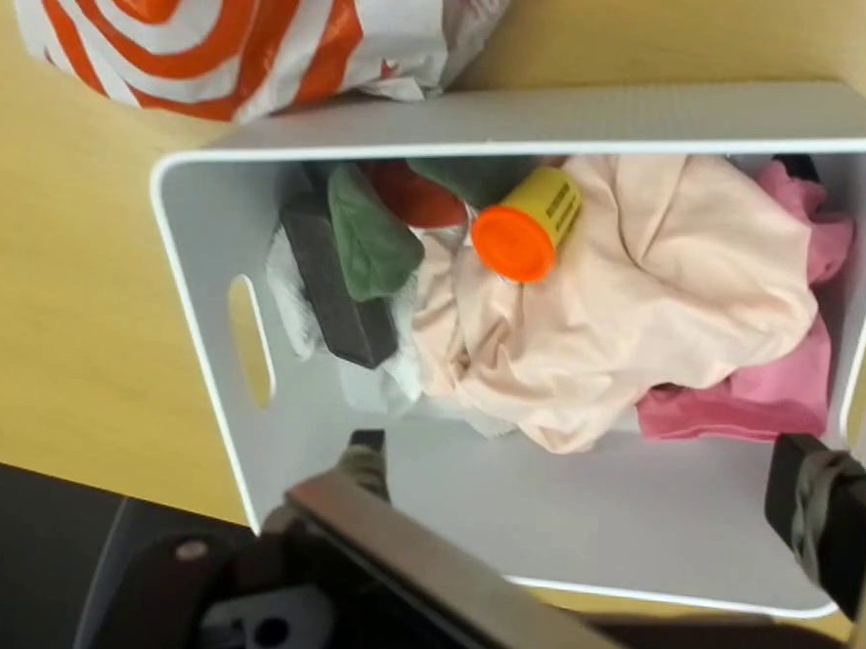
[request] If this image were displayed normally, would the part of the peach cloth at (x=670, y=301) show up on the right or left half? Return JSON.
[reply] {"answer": "right"}
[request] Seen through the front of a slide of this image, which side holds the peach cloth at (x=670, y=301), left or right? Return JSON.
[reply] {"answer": "right"}
